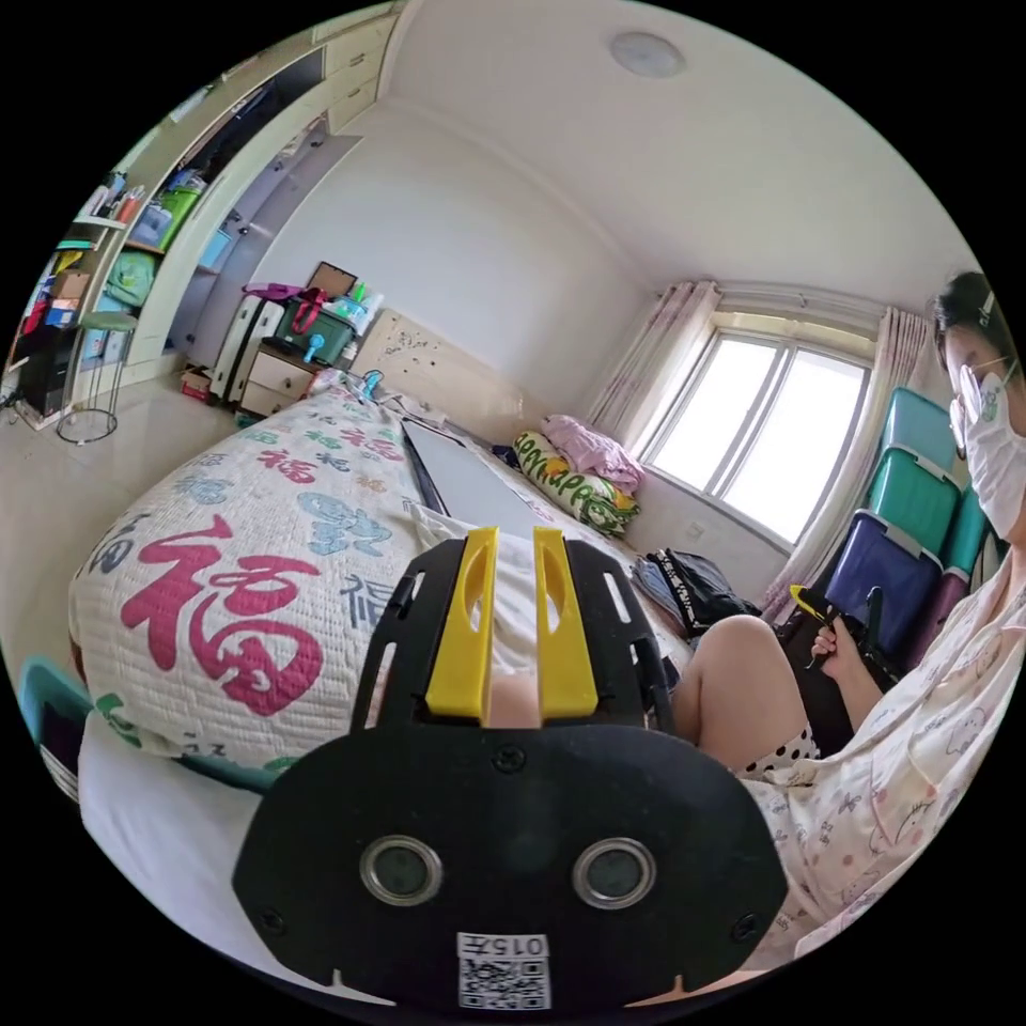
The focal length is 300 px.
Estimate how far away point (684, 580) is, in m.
1.158
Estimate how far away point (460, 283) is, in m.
2.301
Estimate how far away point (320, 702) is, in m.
0.230
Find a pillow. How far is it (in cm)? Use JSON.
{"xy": [589, 500], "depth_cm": 218.9}
